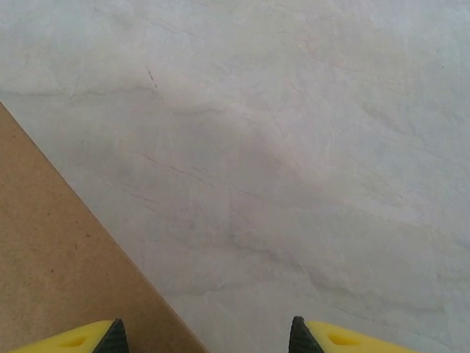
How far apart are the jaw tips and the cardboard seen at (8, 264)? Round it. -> The fingertips are 6 centimeters from the cardboard seen at (8, 264).
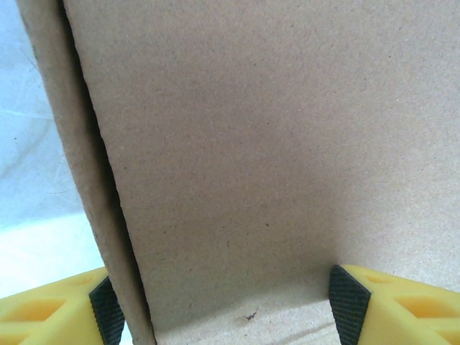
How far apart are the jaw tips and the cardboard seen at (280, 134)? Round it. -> The fingertips are 5 centimeters from the cardboard seen at (280, 134).
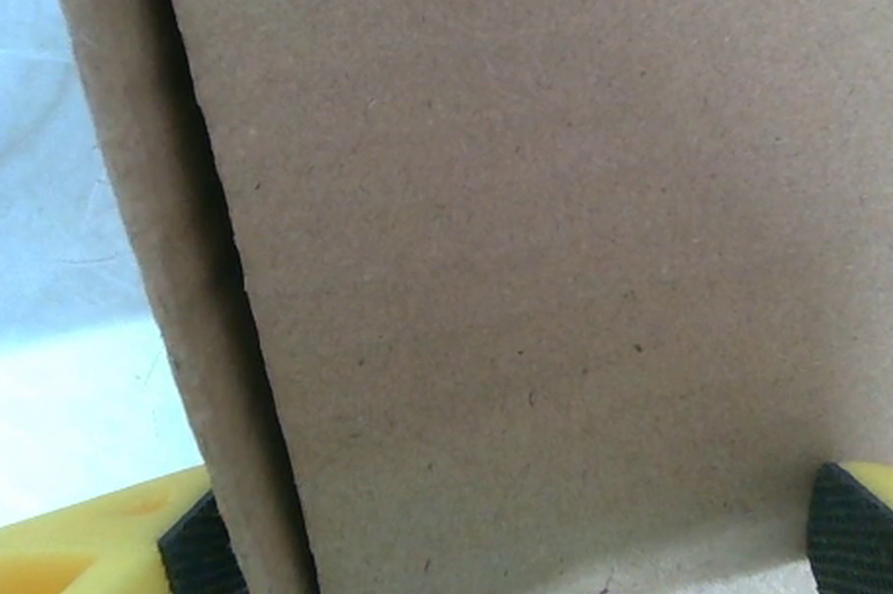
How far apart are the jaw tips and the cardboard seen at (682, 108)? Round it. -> The fingertips are 5 centimeters from the cardboard seen at (682, 108).
